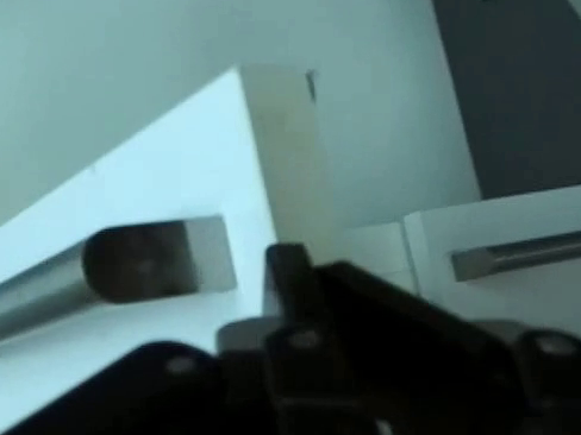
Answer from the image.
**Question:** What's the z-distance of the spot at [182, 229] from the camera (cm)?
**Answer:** The camera is 19.9 cm from the spot at [182, 229].

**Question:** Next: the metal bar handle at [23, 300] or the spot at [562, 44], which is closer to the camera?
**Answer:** The metal bar handle at [23, 300] is nearer the lens.

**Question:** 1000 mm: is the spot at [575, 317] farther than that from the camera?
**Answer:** No.

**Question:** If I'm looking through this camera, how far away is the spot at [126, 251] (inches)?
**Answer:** 7.5 in or so.

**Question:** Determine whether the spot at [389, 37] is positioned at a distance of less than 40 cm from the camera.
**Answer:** No.

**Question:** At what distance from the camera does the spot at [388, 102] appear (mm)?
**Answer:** It's 934 mm away.

